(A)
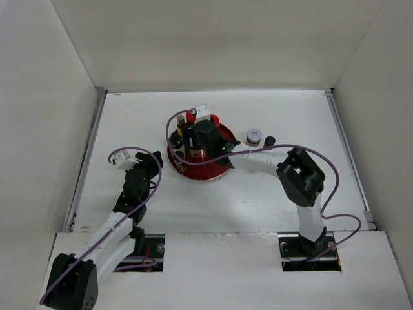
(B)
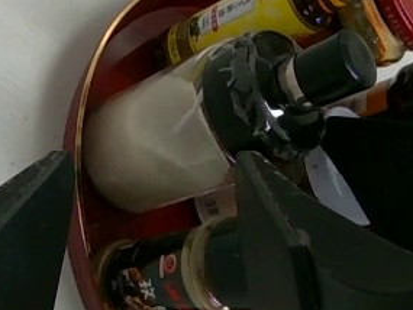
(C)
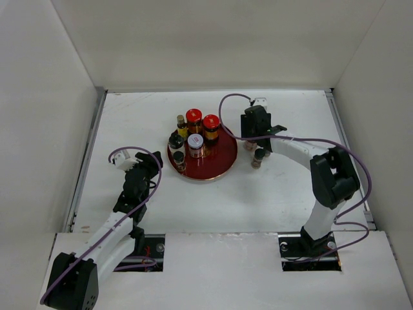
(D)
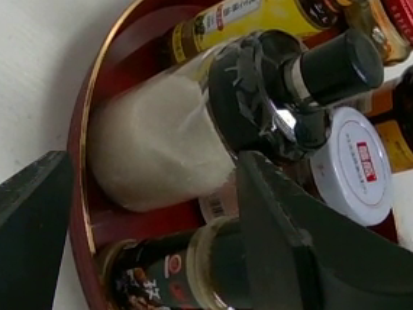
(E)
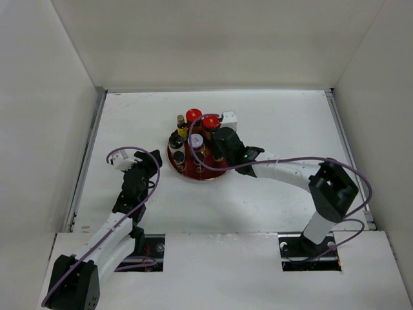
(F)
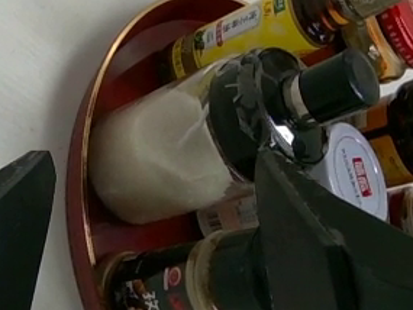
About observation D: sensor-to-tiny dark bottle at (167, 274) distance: 23.6cm
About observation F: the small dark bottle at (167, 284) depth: 24.1cm
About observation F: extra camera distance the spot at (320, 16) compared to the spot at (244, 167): 5.0cm
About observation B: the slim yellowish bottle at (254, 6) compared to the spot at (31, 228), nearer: the spot at (31, 228)
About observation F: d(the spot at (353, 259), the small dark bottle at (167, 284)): 17.0cm
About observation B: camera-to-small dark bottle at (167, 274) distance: 23.5cm
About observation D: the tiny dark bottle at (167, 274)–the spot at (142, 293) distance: 2.0cm
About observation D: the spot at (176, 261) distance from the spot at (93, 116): 9.7cm
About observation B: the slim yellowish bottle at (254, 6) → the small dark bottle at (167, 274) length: 14.4cm
